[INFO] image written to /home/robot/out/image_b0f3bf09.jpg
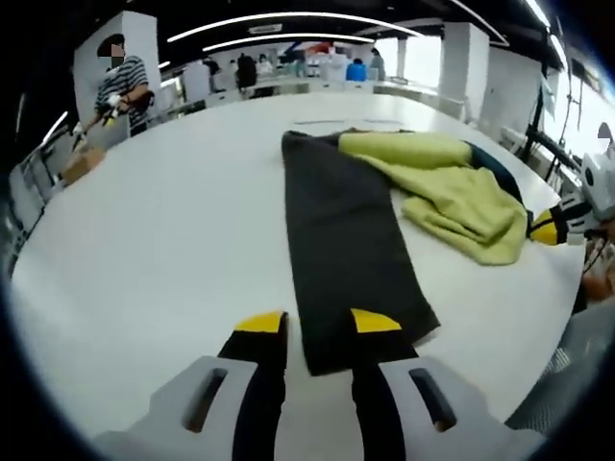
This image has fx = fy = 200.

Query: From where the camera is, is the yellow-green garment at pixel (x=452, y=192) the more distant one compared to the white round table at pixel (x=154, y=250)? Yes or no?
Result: Yes.
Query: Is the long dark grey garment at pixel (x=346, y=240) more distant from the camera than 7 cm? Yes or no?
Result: Yes.
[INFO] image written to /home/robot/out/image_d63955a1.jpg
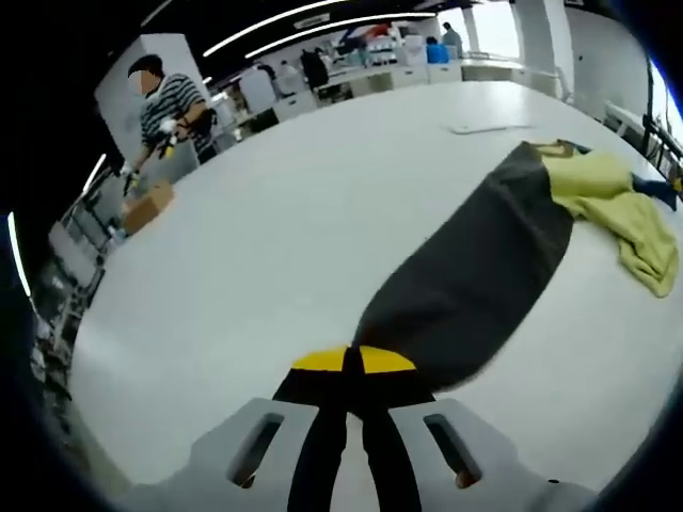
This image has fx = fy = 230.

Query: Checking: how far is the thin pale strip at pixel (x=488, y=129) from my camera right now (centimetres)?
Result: 34.9
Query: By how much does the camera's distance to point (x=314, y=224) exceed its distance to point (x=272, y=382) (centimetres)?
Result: 12.2
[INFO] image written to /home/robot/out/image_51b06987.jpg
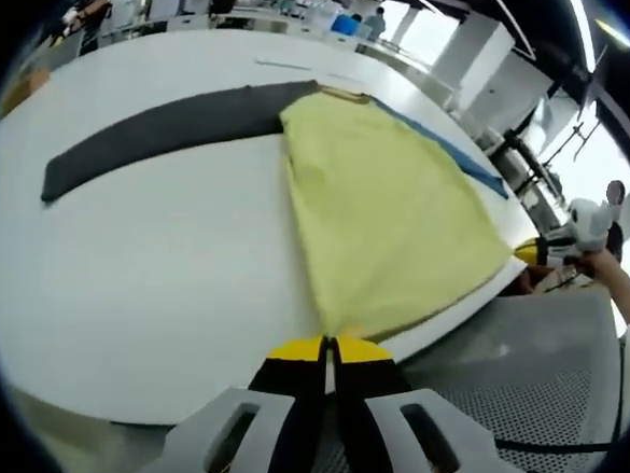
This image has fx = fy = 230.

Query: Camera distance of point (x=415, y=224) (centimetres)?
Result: 22.7
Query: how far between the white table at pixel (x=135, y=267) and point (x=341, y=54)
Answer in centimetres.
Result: 98.5
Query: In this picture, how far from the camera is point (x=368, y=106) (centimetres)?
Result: 38.4
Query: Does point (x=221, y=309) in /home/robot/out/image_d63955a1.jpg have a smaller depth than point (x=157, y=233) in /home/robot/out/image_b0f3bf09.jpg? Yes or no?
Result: No.
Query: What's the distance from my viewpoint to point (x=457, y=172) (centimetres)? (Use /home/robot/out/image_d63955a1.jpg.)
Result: 28.1
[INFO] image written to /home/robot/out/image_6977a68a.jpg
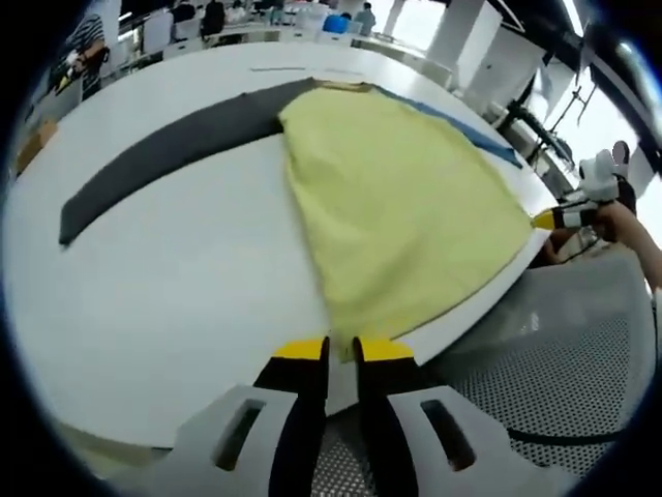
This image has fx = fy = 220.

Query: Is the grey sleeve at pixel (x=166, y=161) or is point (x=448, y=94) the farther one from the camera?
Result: point (x=448, y=94)
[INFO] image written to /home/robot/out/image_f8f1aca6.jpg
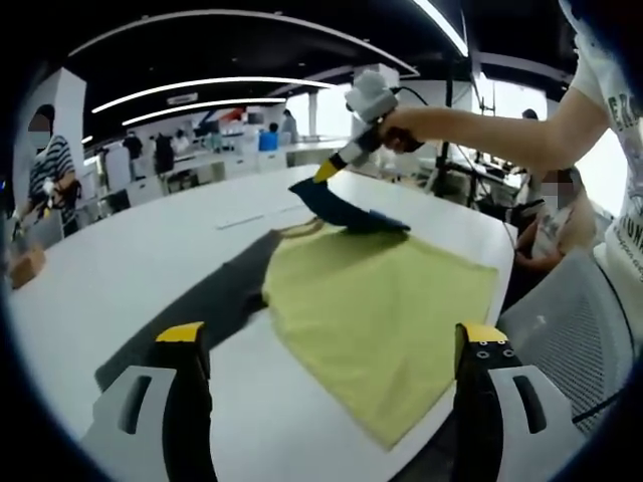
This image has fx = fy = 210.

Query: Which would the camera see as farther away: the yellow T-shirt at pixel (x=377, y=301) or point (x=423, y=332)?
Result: yellow T-shirt at pixel (x=377, y=301)
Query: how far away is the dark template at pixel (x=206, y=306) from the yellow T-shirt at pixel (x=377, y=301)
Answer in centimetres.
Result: 25.2
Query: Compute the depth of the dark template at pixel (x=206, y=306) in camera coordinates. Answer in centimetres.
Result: 26.1
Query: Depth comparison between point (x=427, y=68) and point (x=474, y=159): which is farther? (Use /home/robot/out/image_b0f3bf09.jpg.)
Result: point (x=427, y=68)
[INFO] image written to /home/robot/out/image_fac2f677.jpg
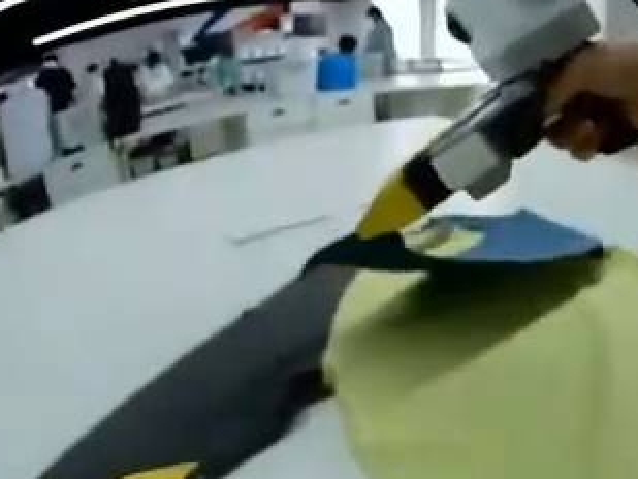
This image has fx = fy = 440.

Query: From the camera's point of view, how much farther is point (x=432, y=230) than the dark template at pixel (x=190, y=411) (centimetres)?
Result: 20.4
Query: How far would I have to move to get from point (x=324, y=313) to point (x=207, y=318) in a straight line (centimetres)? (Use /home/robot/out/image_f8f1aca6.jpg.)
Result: 16.4
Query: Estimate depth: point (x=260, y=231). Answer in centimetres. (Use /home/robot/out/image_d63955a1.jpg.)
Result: 32.8
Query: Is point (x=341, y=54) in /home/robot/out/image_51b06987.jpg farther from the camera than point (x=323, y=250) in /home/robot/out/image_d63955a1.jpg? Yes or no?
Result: Yes.
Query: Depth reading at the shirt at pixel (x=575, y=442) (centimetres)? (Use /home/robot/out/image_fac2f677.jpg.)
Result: 20.9
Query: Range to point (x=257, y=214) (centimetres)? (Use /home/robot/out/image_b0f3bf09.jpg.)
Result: 20.4
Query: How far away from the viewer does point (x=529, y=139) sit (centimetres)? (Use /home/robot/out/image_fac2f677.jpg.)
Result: 19.0
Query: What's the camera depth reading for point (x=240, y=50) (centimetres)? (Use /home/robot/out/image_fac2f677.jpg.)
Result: 585.9
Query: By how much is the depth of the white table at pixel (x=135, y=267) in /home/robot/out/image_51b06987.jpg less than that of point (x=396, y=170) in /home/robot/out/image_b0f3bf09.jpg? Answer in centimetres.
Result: 11.2
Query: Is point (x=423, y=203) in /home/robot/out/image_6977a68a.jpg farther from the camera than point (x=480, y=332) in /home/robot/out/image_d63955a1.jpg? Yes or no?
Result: Yes.
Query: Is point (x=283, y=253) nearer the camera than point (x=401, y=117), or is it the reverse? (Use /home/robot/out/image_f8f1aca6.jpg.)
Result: point (x=401, y=117)
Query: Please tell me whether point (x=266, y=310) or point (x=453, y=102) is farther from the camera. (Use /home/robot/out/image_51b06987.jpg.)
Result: point (x=453, y=102)
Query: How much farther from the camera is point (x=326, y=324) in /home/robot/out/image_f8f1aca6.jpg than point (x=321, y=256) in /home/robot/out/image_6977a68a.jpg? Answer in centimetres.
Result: 11.0
